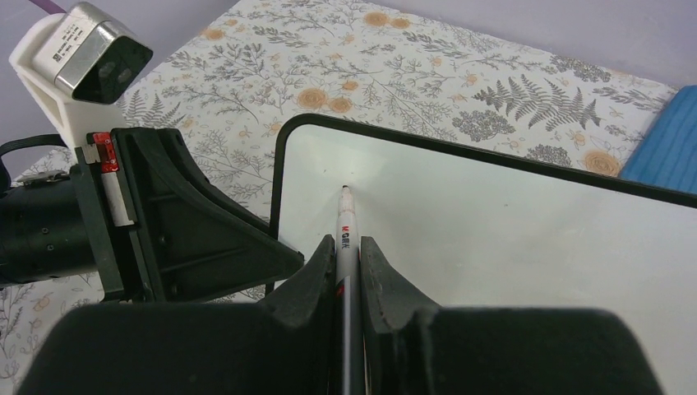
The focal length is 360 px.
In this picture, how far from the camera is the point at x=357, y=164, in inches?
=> around 7.5 in
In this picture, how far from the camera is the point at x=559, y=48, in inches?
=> around 19.8 in
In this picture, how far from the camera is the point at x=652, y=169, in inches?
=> around 15.0 in
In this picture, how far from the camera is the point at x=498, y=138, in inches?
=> around 16.8 in
